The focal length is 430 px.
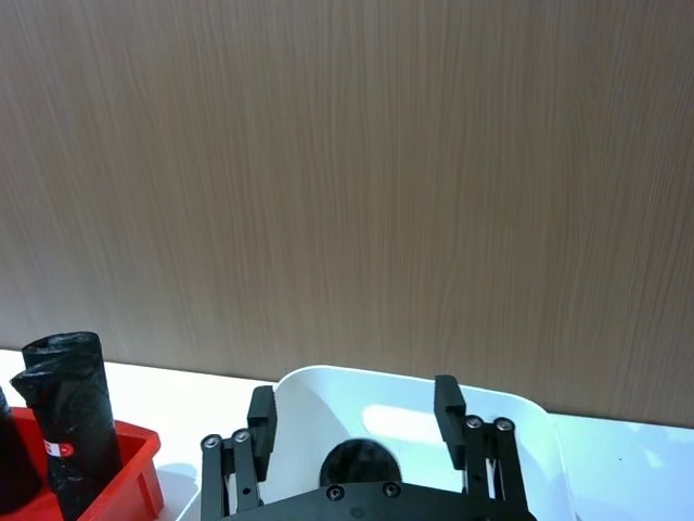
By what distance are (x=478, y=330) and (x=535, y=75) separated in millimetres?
231

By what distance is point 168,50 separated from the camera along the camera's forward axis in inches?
15.03

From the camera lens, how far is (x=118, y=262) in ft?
1.621

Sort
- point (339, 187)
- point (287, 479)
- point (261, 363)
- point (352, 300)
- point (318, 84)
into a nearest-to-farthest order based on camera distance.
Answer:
point (287, 479) < point (318, 84) < point (339, 187) < point (352, 300) < point (261, 363)

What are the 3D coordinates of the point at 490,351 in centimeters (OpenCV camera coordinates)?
(14.5, 8.9, 42.5)

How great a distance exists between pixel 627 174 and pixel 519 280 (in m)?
0.120

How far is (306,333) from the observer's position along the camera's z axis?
472 mm

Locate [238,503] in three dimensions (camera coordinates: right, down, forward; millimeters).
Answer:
(-29, 65, 114)

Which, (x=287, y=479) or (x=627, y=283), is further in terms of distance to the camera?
(x=627, y=283)

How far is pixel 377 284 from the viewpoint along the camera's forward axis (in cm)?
42.6

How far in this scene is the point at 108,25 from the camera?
38.6cm

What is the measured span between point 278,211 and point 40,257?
327 millimetres

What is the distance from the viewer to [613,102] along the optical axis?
315 millimetres

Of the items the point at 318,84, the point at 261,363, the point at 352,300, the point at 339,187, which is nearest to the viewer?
the point at 318,84

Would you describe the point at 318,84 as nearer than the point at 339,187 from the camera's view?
Yes

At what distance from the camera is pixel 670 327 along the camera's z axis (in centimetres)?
37.0

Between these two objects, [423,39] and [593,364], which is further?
[593,364]

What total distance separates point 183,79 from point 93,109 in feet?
0.359

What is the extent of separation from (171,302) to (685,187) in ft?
1.665

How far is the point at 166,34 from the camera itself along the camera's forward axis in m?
0.376

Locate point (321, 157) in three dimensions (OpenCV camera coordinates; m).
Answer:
(-0.021, -0.094, 0.388)

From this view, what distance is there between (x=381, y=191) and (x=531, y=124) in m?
0.134

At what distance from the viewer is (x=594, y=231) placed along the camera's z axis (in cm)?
35.5
